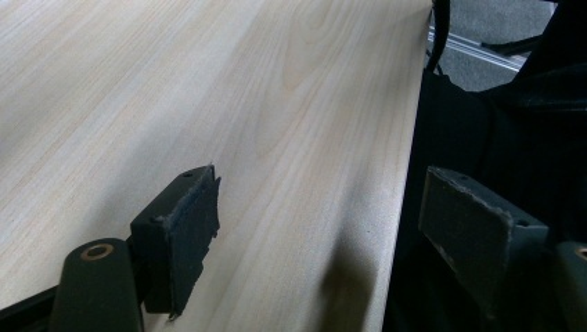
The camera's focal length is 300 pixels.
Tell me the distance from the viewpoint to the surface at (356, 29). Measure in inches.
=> It's 7.4 in away.
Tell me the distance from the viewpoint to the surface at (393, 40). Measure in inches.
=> It's 7.4 in away.
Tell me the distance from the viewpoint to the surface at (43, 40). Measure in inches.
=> It's 6.0 in away.
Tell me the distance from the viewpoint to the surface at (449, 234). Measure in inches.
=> It's 3.4 in away.
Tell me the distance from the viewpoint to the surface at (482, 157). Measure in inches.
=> It's 10.2 in away.
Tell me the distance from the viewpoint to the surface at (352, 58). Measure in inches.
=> It's 6.9 in away.
